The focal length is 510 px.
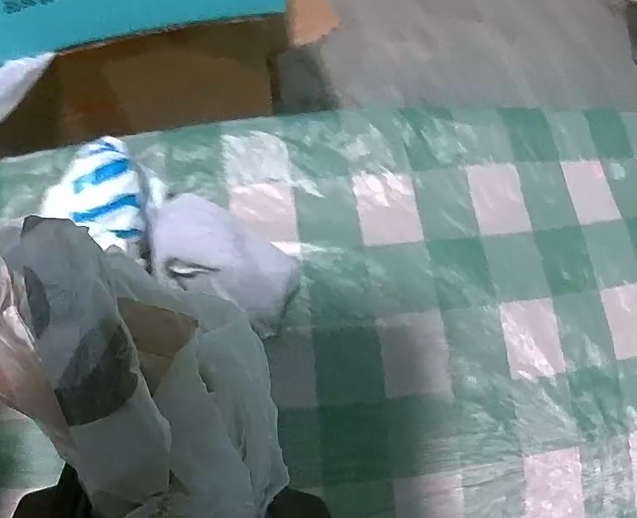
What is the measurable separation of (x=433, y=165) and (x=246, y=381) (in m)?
0.184

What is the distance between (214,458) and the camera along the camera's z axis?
0.276 ft

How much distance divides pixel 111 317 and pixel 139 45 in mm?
411

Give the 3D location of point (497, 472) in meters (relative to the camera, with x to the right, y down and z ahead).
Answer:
(0.083, 0.086, 0.199)

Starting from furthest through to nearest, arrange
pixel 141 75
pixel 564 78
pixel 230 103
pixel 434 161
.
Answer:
pixel 564 78 → pixel 230 103 → pixel 141 75 → pixel 434 161

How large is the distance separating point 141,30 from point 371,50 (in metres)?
0.557

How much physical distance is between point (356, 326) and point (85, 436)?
161mm

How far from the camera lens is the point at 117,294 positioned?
8.8 cm

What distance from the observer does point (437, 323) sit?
0.226 meters

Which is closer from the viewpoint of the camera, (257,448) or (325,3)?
(257,448)

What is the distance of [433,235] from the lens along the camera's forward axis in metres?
0.242

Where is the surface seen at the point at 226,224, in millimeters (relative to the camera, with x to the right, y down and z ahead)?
(-35, -13, 192)

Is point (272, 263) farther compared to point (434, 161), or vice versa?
point (434, 161)

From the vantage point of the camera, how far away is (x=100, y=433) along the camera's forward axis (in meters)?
0.073

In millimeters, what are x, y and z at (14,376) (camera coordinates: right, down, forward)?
(-53, 20, 77)

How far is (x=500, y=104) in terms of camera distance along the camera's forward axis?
814mm

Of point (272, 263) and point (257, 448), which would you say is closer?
point (257, 448)

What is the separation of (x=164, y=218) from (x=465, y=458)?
160 mm

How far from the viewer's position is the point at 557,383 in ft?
0.705

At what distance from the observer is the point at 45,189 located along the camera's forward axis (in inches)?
9.21

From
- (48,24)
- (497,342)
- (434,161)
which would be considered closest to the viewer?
(497,342)

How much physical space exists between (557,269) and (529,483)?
0.332 feet

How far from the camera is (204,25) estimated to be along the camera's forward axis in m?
0.418
